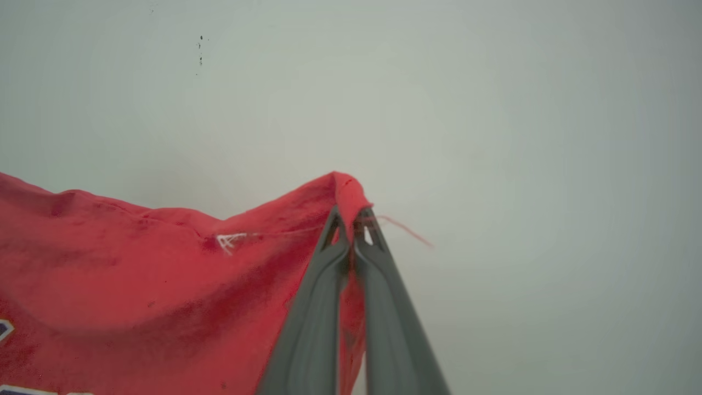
Relative to the spot at (605, 308), how far back does the spot at (490, 94) sit?
=> 9.2 cm.
how far away is the spot at (614, 338) from the camera in this shot
=> 26.1 cm.
Straight-line distance, the spot at (490, 94) to the spot at (488, 86)?
=> 1.0 cm.
